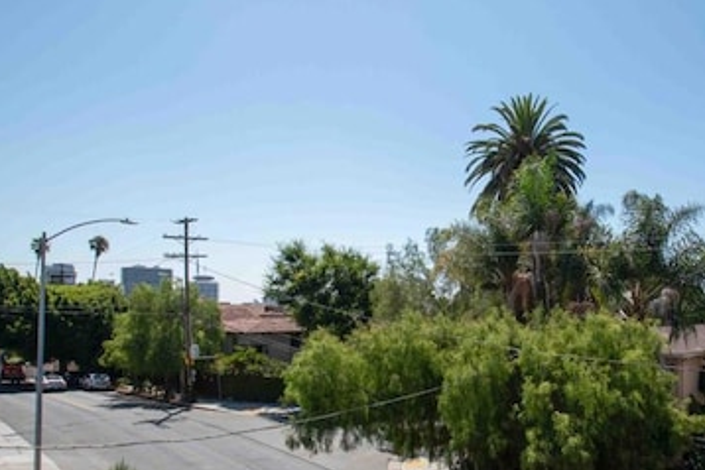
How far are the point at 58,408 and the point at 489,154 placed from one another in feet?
104

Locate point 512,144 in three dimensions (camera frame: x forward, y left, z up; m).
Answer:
(35.98, -8.94, 4.99)

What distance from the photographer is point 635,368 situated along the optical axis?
1500 cm

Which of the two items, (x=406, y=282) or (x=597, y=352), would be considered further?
(x=406, y=282)

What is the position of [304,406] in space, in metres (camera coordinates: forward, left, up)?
(20.45, 1.45, -5.36)

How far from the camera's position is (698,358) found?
24792 millimetres

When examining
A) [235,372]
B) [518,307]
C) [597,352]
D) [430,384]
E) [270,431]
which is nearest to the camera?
[597,352]

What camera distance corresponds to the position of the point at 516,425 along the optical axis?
16.5m

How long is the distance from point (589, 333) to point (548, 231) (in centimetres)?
745

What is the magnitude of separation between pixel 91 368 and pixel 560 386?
54995mm

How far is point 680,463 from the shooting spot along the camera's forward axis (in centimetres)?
1838

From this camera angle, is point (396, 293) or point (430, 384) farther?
point (396, 293)

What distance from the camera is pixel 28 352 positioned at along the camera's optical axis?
5896 centimetres

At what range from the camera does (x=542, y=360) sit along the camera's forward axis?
15.8 m

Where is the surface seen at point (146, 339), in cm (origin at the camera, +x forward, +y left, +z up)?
(4852, 1425, -752)

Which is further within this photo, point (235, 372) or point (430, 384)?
point (235, 372)

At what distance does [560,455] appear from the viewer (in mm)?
14569

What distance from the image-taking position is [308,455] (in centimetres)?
2996

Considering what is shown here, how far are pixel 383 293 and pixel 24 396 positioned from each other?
29749 mm

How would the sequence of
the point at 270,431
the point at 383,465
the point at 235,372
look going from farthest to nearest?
the point at 235,372 → the point at 270,431 → the point at 383,465

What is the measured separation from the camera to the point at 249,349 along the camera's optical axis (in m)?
50.7

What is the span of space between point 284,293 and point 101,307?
64.4 ft

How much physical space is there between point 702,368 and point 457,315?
10363 millimetres
